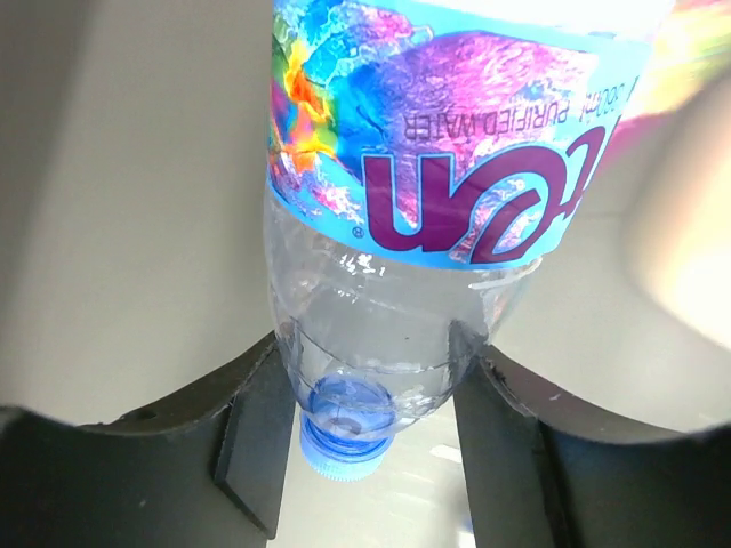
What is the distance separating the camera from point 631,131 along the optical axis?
0.985ft

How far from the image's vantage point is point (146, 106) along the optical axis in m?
0.26

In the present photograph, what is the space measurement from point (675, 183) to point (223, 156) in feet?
0.93

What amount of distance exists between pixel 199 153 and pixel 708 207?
298 millimetres

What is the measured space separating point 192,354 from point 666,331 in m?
0.33

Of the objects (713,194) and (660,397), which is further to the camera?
(660,397)

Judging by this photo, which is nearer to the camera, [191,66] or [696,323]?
[191,66]

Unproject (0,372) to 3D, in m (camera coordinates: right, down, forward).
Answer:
(-0.221, 0.058, 0.263)

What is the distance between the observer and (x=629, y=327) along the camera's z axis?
319mm

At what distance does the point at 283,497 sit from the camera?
9.3 centimetres

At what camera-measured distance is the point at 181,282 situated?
0.27m

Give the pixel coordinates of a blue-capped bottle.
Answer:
[423,172]

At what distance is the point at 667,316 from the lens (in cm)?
32.2

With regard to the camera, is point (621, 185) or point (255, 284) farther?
point (621, 185)

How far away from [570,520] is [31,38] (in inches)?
12.90

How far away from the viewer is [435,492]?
0.31 metres

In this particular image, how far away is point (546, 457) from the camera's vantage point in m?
0.04

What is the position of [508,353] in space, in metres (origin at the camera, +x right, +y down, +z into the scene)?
(0.095, 0.054, 0.307)
